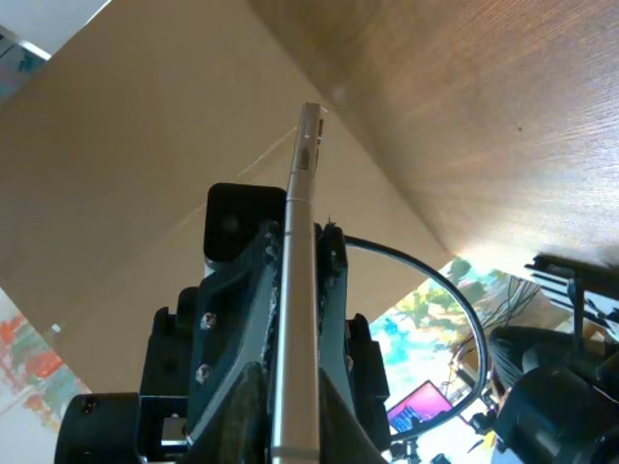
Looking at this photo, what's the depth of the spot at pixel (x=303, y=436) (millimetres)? 67 mm
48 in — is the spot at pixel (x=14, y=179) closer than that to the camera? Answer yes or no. yes
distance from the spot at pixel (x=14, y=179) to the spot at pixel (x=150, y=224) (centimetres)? 27.6 cm
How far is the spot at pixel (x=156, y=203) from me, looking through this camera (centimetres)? 81.3 cm
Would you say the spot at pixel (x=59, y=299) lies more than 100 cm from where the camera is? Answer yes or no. no
